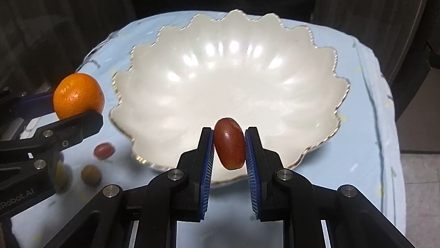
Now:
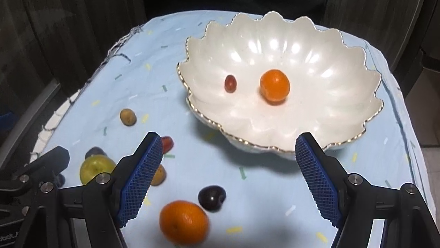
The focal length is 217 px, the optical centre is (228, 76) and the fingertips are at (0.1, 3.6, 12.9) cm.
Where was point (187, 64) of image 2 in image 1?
[128, 73]
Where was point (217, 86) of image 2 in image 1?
[164, 93]
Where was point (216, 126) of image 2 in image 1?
[130, 141]
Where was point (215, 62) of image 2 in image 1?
[165, 68]
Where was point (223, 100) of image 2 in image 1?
[166, 108]
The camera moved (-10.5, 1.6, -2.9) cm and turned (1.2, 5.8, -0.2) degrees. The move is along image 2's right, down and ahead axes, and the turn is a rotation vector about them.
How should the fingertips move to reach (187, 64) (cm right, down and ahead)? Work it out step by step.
Match in image 1: (128, 73)
Lens distortion: too large to triangulate
Depth by eye ~ 28.1 cm
Right of the camera = (x - centre x) * depth / focal length = (187 - 228) * 28.1 / 217 = -5.3 cm
Down from the camera = (y - centre y) * depth / focal length = (64 - 76) * 28.1 / 217 = -1.6 cm
Offset = (right, down, depth) - fingertips = (-5.3, -1.6, 28.1) - (0.1, 3.6, 12.9) = (-5.4, -5.2, 15.2) cm
Between the fingers? no
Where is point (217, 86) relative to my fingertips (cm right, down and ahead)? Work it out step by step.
Match in image 1: (164, 93)
Lens distortion: small
Corrected for the turn = (164, 93) rotated by (-1.2, -5.8, 0.2) degrees = (139, 98)
Parallax in x = 139 - 217 = -78 px
Pixels from centre = 139 - 228 = -89 px
Depth = (focal length * move right - pixels from centre * move ahead) / parallax = (217 * (-10.5) - (-89) * (-2.9)) / (-78) = (-2278.5 - 258.1) / (-78) = -2536.6 / (-78) = 32.5 cm
Right of the camera = (x - centre x) * depth / focal length = (217 - 228) * 32.5 / 217 = -1.6 cm
Down from the camera = (y - centre y) * depth / focal length = (86 - 76) * 32.5 / 217 = 1.5 cm
Offset = (right, down, depth) - fingertips = (-1.6, 1.5, 32.5) - (0.1, 3.6, 12.9) = (-1.7, -2.1, 19.6) cm
Between the fingers? no
